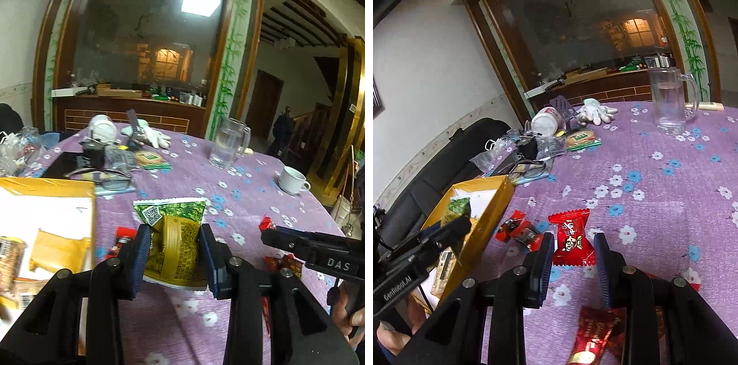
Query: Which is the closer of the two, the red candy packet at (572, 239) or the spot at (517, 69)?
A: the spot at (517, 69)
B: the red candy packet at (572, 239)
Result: B
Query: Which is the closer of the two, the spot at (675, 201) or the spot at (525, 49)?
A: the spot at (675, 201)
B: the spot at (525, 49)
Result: A
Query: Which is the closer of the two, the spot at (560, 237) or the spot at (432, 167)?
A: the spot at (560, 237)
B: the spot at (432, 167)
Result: A
